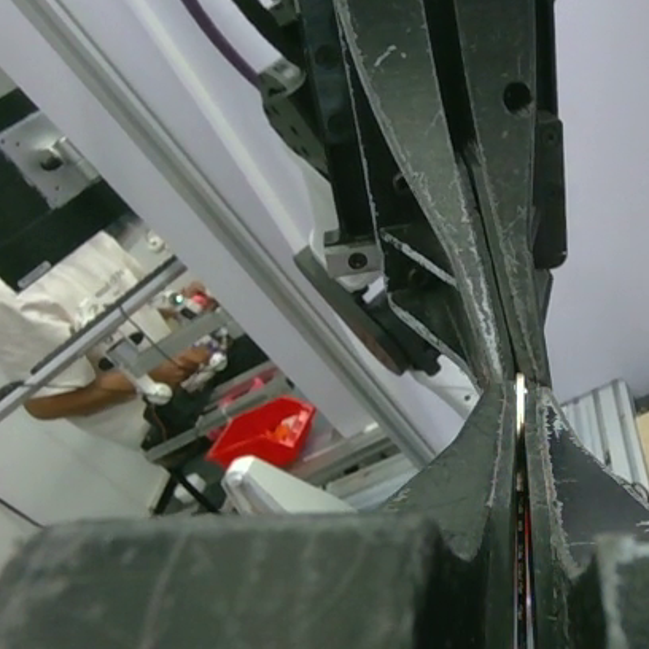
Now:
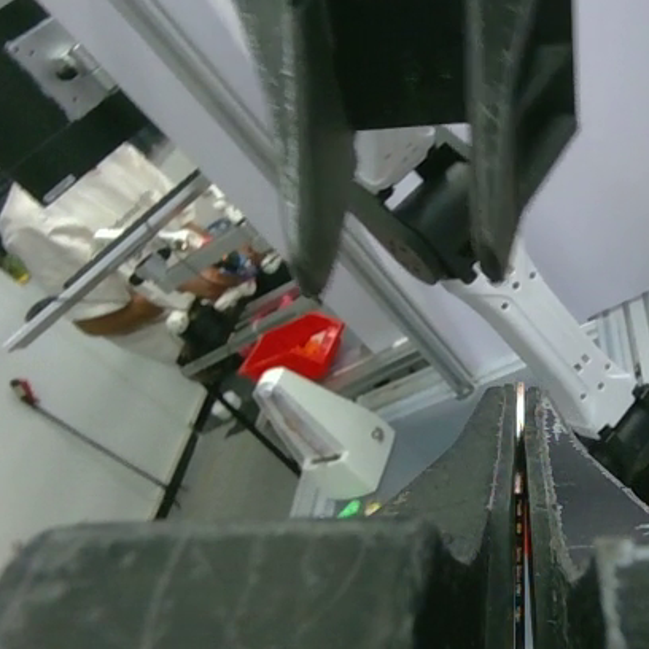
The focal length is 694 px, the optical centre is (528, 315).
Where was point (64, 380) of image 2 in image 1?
[20, 464]
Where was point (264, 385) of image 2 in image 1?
[233, 474]
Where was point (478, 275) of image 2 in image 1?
[442, 367]
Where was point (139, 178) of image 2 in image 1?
[110, 259]
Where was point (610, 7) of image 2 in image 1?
[576, 115]
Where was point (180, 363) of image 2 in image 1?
[144, 447]
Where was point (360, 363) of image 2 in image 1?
[331, 448]
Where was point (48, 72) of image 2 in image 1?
[33, 162]
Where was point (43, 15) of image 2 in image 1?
[32, 109]
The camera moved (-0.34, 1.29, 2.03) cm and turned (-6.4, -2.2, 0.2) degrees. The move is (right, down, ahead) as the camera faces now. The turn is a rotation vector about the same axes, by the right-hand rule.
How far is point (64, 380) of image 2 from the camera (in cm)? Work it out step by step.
Same point in image 1: (20, 464)
Lens distortion: too large to triangulate
Depth ≈ 261.9 cm
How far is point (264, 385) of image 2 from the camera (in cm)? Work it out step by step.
Same point in image 1: (233, 474)
Lens distortion: small
Without the rotation = (233, 474) rotated by (6.4, 2.2, -0.2) degrees = (270, 393)
Disparity in y = 393 - 385 = 8 px, too small to triangulate
Depth ≈ 86.6 cm
